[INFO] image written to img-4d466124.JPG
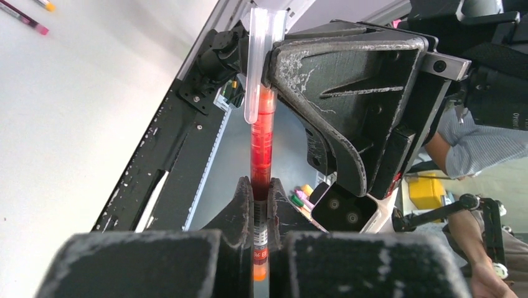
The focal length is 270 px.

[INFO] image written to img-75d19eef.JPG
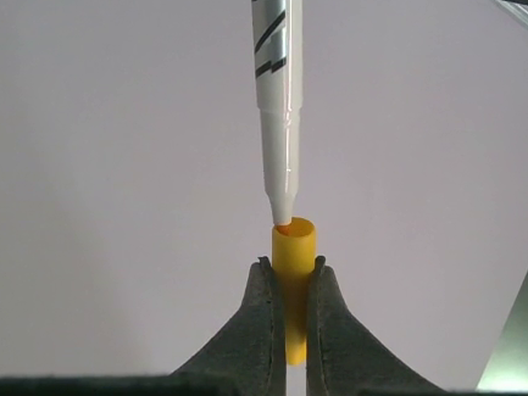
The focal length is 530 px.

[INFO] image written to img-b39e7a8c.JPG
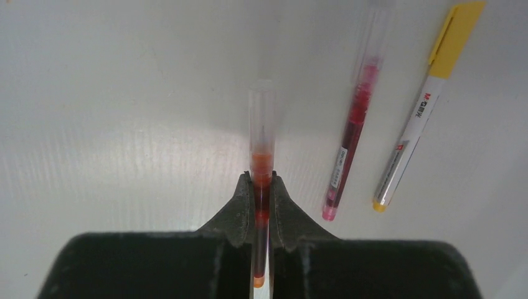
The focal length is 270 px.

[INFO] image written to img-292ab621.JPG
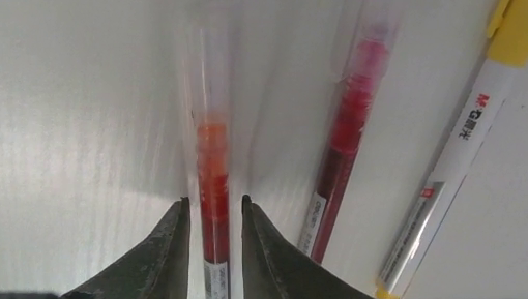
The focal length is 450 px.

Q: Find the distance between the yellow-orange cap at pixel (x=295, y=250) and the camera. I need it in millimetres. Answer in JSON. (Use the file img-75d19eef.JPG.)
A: {"estimate_mm": 125}
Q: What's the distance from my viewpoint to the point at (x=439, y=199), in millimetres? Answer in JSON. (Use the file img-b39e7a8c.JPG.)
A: {"estimate_mm": 210}
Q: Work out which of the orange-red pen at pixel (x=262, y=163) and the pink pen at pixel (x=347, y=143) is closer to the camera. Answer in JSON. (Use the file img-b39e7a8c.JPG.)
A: {"estimate": "orange-red pen"}
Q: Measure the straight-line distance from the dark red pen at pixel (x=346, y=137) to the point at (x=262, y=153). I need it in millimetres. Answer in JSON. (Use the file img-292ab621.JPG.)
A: {"estimate_mm": 28}
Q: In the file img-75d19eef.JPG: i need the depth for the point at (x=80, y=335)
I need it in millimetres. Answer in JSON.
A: {"estimate_mm": 716}
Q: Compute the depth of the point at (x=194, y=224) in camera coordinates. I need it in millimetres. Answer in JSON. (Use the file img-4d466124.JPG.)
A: {"estimate_mm": 453}
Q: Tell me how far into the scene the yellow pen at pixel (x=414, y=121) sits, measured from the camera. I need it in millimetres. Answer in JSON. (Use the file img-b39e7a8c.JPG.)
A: {"estimate_mm": 174}
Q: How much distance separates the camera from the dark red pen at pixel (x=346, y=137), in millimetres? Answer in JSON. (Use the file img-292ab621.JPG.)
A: {"estimate_mm": 148}
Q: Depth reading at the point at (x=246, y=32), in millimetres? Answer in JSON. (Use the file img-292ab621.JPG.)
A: {"estimate_mm": 132}
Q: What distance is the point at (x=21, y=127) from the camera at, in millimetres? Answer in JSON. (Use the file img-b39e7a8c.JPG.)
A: {"estimate_mm": 160}
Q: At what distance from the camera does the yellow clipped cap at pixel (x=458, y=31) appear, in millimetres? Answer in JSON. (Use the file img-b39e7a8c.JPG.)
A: {"estimate_mm": 152}
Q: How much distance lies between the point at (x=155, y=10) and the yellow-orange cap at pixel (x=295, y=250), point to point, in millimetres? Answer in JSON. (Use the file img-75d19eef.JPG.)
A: {"estimate_mm": 695}
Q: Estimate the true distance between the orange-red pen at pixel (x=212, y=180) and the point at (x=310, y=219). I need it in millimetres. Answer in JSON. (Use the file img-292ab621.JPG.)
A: {"estimate_mm": 40}
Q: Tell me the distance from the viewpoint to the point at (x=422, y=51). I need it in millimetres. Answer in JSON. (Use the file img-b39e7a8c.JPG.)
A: {"estimate_mm": 160}
